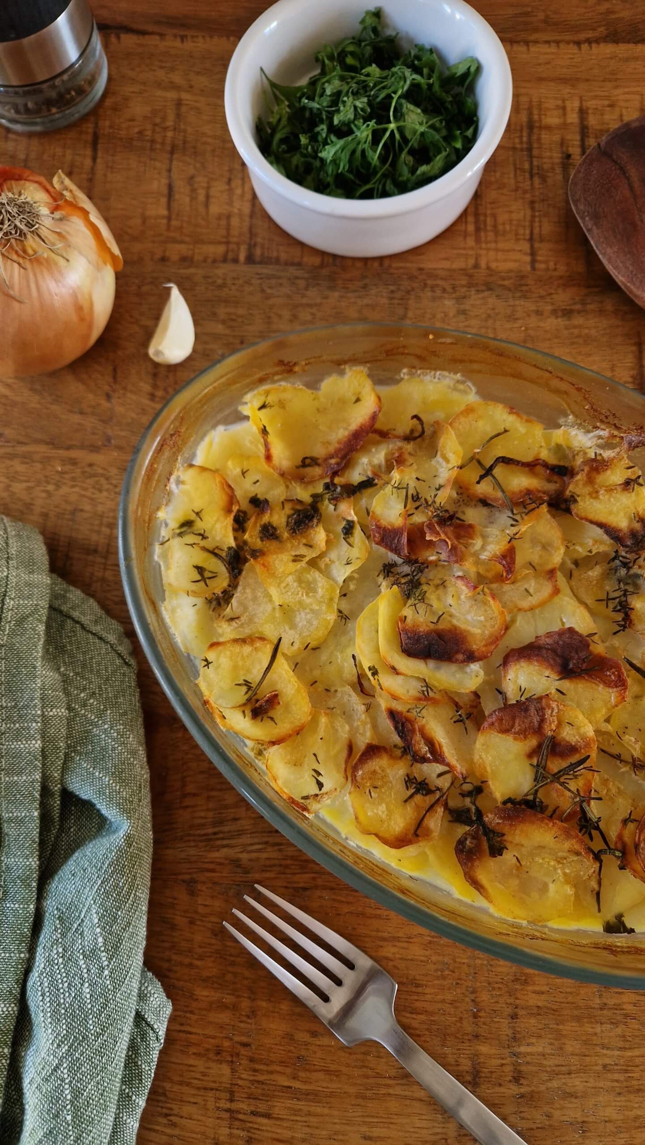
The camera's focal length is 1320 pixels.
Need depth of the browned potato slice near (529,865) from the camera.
387 millimeters.
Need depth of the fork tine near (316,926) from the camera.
446 millimeters.
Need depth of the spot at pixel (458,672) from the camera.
400 millimeters.
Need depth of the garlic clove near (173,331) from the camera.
486 millimeters.
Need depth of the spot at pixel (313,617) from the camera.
413 millimeters.
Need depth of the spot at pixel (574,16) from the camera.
529 millimeters.
